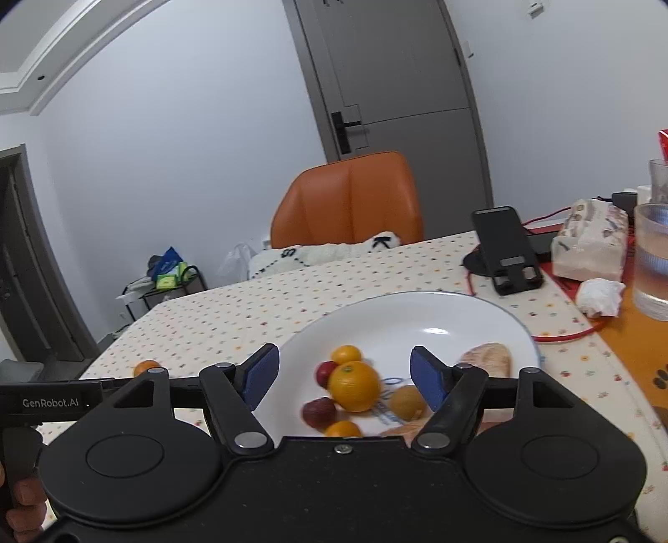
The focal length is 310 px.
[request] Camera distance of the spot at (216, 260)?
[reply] around 192.3 cm
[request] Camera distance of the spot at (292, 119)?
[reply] around 156.1 cm
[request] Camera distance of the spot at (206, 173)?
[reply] around 170.5 cm
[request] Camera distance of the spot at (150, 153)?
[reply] around 165.2 cm
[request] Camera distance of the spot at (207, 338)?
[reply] around 40.4 cm
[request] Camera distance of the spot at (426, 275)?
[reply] around 40.9 cm
